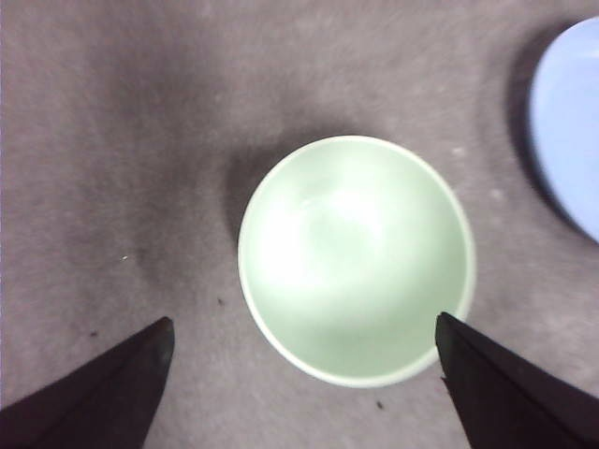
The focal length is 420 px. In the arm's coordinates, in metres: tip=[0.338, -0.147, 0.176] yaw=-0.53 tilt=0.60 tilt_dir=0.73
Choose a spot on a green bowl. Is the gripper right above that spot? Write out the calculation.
Green bowl: pixel (357, 245)
Going straight down, the gripper lands at: (270, 321)
Error right in the picture ≈ 0.064 m
Error up in the picture ≈ 0.049 m
Picture right, in the arm's axes = (cos(yaw), sin(yaw)) = (cos(-0.53), sin(-0.53)) = (0.863, -0.506)
Picture up, in the arm's axes = (-sin(yaw), cos(yaw)) = (0.506, 0.863)
Move = error right * picture right + error up * picture up = 0.064 * (0.863, -0.506) + 0.049 * (0.506, 0.863) = (0.080, 0.010) m
Target = tip + move = (0.338, -0.147) + (0.080, 0.010) = (0.418, -0.137) m
Distance to move = sqrt(0.080^2 + 0.010^2) = 0.081 m
Lined up (within 0.02 m)? 0.081 >= 0.02, so no
